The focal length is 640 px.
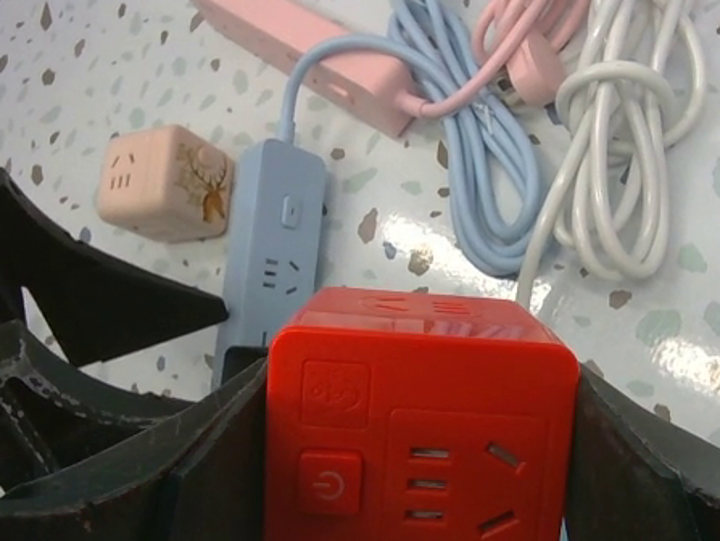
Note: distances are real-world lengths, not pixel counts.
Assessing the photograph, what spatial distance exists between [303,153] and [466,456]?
27.6 cm

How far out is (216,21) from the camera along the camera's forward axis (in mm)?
455

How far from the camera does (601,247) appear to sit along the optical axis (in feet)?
0.94

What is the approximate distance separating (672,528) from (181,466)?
0.06 meters

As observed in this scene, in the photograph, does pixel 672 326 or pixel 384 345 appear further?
pixel 672 326

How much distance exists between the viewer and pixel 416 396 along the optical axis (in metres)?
0.12

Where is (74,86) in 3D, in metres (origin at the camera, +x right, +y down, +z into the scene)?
(-0.233, -0.151, 0.549)

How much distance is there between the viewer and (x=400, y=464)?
11.7 cm

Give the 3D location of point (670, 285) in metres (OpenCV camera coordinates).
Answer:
(0.144, 0.007, 0.280)

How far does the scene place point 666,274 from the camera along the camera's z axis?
282 millimetres

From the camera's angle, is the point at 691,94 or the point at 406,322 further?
the point at 691,94

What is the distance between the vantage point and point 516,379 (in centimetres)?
11.5

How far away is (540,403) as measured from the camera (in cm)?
11.5

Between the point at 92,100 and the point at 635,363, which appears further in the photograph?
the point at 92,100

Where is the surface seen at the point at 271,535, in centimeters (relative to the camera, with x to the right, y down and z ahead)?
(-1.7, 5.0, 12.0)

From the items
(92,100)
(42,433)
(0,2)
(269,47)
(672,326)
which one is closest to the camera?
(42,433)

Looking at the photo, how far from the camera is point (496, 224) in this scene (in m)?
0.32

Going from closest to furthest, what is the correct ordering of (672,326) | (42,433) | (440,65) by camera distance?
(42,433)
(672,326)
(440,65)

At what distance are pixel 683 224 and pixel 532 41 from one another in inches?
4.58

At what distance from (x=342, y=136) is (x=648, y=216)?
0.19 meters

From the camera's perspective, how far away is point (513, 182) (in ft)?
1.09

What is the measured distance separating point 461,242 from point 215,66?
24.9 centimetres

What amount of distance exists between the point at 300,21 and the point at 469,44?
9.8cm
